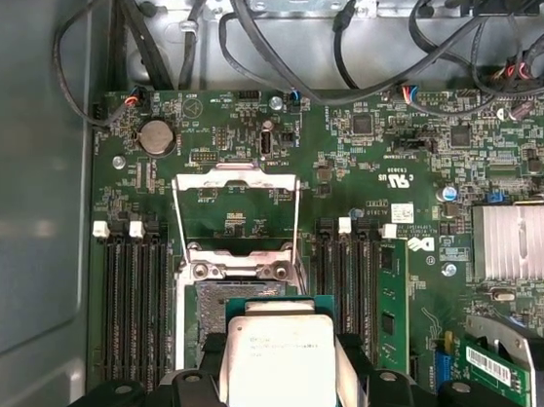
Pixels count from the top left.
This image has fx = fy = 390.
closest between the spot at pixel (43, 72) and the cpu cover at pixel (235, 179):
The spot at pixel (43, 72)
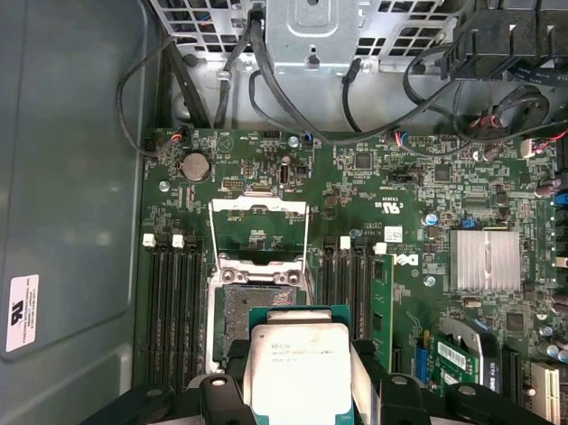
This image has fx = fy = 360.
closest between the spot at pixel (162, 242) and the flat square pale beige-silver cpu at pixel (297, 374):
The flat square pale beige-silver cpu at pixel (297, 374)
